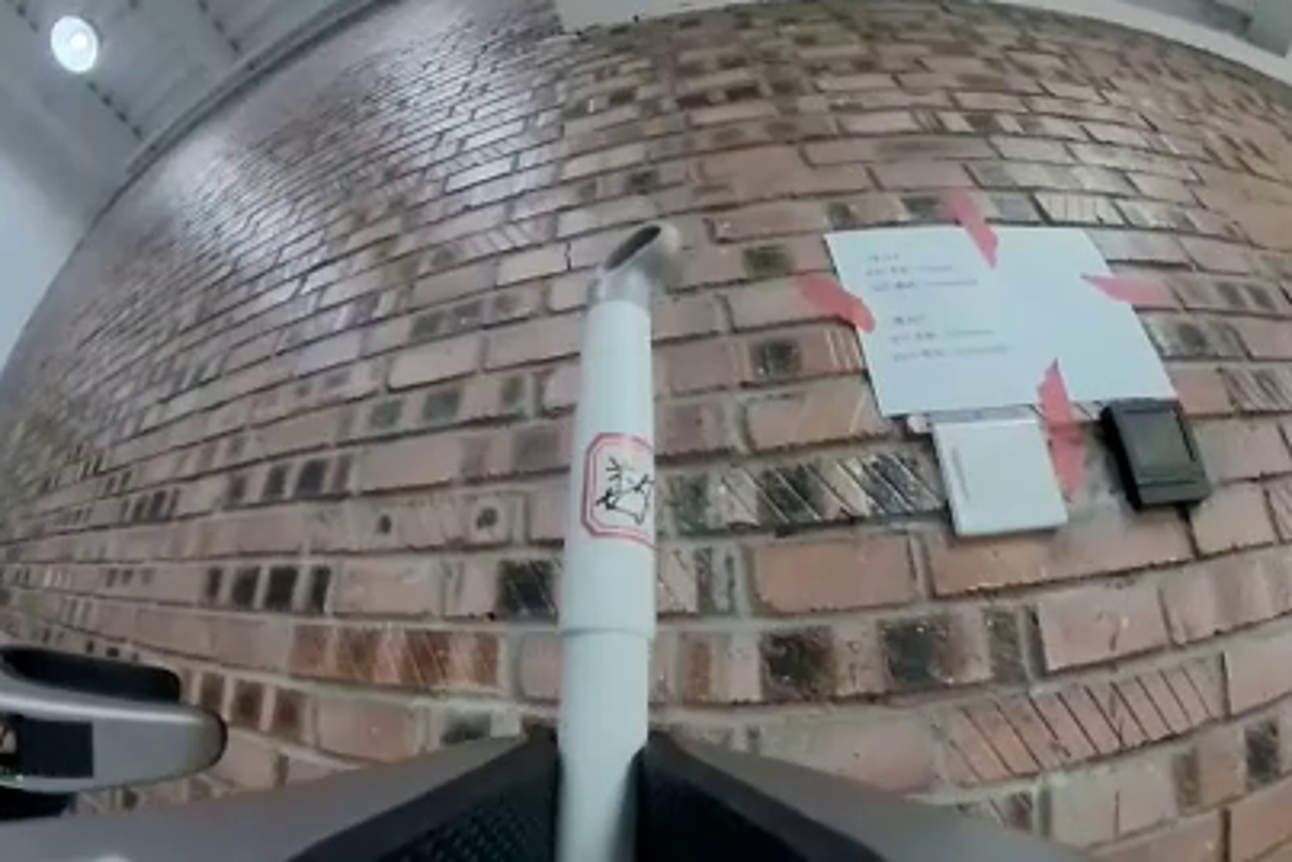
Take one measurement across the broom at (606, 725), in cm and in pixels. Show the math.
Physical size ≈ 2.0 cm
Endpoints: (558, 723), (648, 727)
Size in pixels = √((648 − 558)² + (727 − 723)²) = 90 px
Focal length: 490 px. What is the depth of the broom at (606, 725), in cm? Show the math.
Depth = focal length × physical size / size in pixels = 490 × 2.0 / 90 = 10.9 cm
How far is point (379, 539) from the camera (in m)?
0.428
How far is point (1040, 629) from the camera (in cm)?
25.7
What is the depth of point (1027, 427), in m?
0.302
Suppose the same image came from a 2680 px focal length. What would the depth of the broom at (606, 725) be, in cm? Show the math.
Depth = focal length × physical size / size in pixels = 2680 × 2.0 / 90 = 59.6 cm
